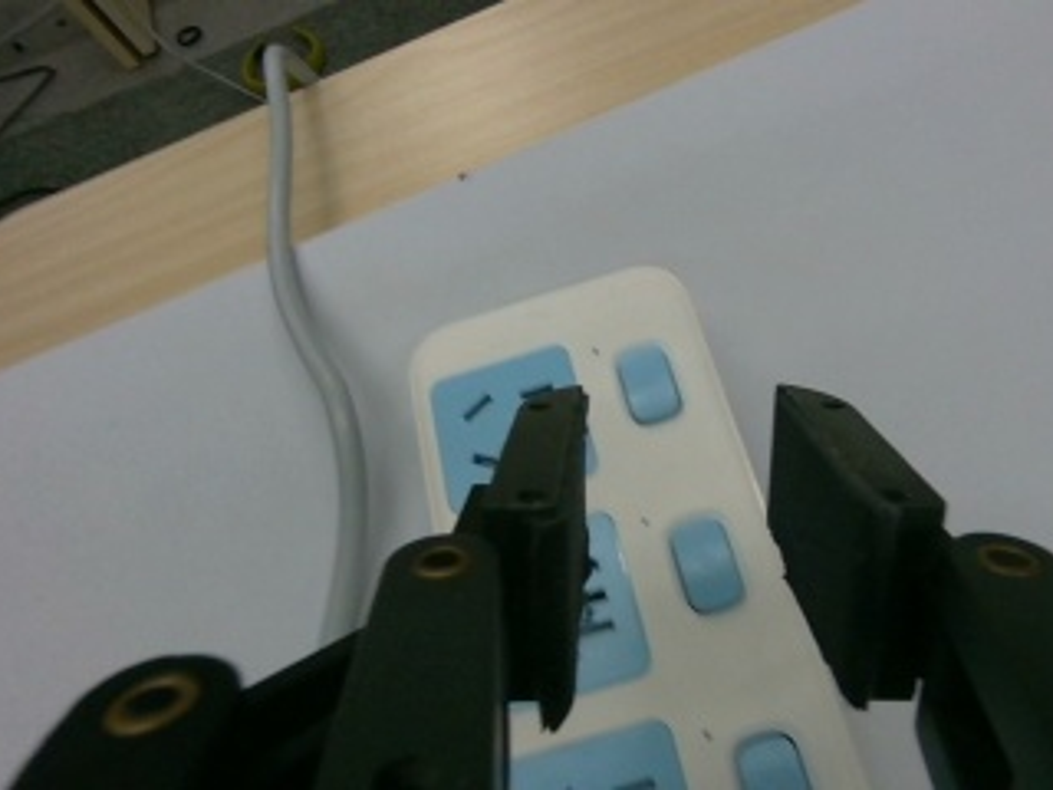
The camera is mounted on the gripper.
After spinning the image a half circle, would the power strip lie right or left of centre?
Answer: Left
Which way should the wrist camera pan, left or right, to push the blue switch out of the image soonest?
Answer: Left
